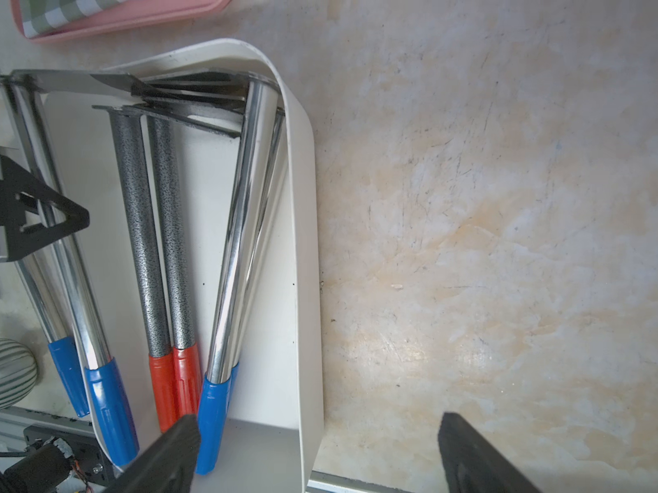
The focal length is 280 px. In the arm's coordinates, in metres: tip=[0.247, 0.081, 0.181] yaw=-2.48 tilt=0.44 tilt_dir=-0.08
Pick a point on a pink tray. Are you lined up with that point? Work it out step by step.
Pink tray: at (111, 23)
Spot straight below the gripper: (384, 286)
Offset right in the image ≈ -0.294 m
Offset up in the image ≈ 0.247 m
Image right, in the arm's axes = (cos(yaw), sin(yaw)) = (cos(-2.48), sin(-2.48)) = (-0.789, -0.614)
Image up, in the arm's axes = (-sin(yaw), cos(yaw)) = (0.614, -0.789)
Move = offset right * image right + offset up * image up = -0.294 * (-0.789, -0.614) + 0.247 * (0.614, -0.789) = (0.384, -0.014) m
Goal = tip + move = (0.247, 0.081) + (0.384, -0.014) = (0.631, 0.067) m
Length of the move = sqrt(0.384^2 + (-0.014)^2) = 0.384 m
Lined up (within 0.02 m)? 0.384 >= 0.02, so no
